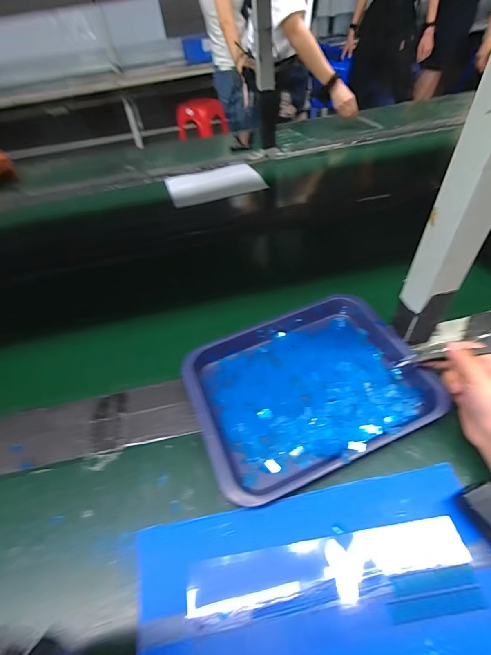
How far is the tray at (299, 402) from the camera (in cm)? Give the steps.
Edges: (217, 485), (436, 375)
Physical size ≈ 32.3 cm
Apparent size = √((436 − 217)² + (485 − 375)²) = 245 px
Focal length ≈ 310 px
Depth = focal length × physical size ÷ apparent size = 310 × 32.3 ÷ 245 = 40.9 cm
